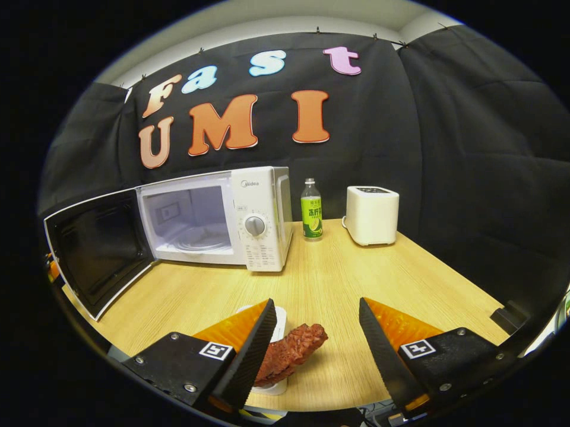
the food at pixel [290, 353]/the worktop at pixel [338, 284] farther from lens	the worktop
3D dist pixel [243, 249] to the food at pixel [290, 353]	0.280 meters
pixel [194, 152] rearward offset from pixel [451, 242]	0.210 meters
sensor-to-pixel [243, 249] distance	0.378 meters
pixel [246, 318] range from camera	0.110 meters
Distance (the worktop at pixel [338, 284], pixel [380, 112])	0.818 meters
pixel [380, 112] observed depth	0.661 meters
estimated 3D distance, pixel [433, 126] to pixel [451, 242]	0.615 meters
